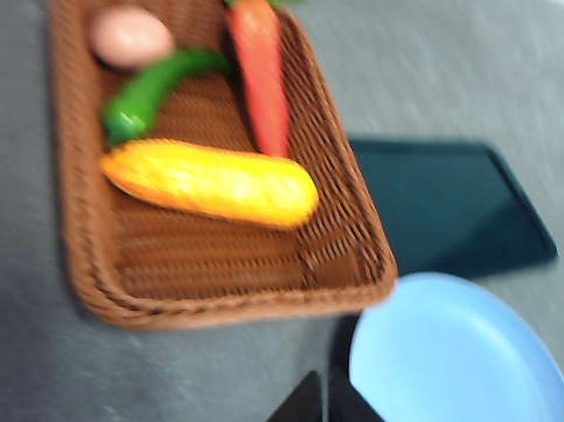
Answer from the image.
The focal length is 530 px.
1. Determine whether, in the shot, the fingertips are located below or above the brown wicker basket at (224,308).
Below
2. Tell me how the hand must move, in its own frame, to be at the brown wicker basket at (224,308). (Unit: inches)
2.2 inches to the left, then 2.1 inches down, then 5.8 inches forward
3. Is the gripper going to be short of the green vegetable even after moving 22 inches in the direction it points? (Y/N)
N
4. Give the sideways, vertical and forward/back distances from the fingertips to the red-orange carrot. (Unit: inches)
2.1 inches to the left, then 2.6 inches up, then 13.1 inches forward
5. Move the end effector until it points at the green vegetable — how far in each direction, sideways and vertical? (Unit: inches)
4.9 inches to the left, then 2.0 inches up
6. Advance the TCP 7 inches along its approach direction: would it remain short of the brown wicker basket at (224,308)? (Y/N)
N
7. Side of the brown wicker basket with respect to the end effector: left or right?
Left
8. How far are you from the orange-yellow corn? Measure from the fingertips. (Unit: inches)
9.3 inches
